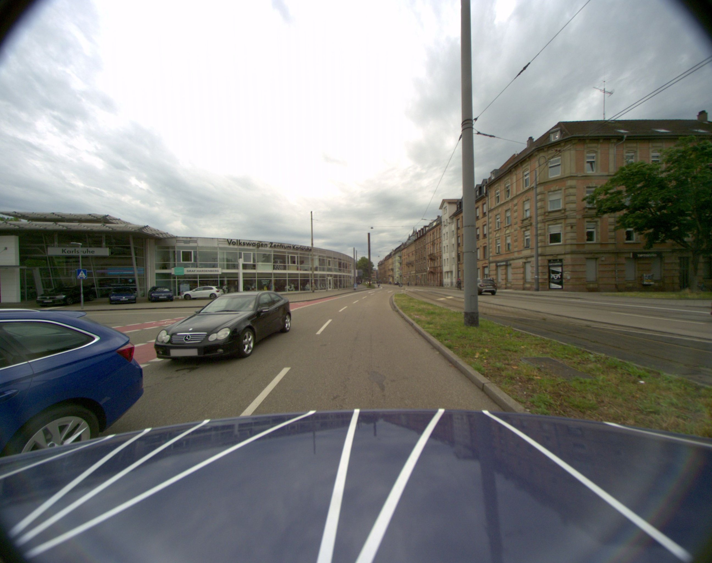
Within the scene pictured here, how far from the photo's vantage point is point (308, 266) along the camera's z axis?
4094 centimetres

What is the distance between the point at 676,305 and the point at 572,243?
12880mm

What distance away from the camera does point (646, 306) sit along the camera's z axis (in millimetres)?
14016

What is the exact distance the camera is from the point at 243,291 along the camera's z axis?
2965 cm

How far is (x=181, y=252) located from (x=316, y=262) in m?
18.4

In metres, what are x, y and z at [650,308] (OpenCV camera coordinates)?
(15.70, 1.27, 13.37)

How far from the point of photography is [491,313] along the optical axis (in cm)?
1185

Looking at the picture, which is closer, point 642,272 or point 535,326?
point 535,326

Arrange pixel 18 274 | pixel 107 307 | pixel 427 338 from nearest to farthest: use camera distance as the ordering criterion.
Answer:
1. pixel 427 338
2. pixel 107 307
3. pixel 18 274

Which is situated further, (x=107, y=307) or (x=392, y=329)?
(x=107, y=307)

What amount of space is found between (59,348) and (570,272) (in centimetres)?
3339

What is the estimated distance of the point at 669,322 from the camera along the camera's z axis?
29.8 feet

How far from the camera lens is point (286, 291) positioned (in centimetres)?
3737

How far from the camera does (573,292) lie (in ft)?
79.9

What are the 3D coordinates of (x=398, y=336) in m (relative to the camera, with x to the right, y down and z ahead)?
(1.24, 1.57, 7.47)

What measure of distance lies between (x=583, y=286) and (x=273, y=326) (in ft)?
102

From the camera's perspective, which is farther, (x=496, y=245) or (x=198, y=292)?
(x=496, y=245)

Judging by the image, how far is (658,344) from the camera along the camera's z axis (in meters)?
6.17

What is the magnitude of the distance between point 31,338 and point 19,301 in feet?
116

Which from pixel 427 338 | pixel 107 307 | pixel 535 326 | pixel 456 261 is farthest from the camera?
pixel 456 261

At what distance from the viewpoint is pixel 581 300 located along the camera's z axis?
749 inches

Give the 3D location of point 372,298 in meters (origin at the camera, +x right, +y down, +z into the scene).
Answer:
(1.52, 1.40, 25.57)

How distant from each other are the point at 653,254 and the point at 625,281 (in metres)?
3.59
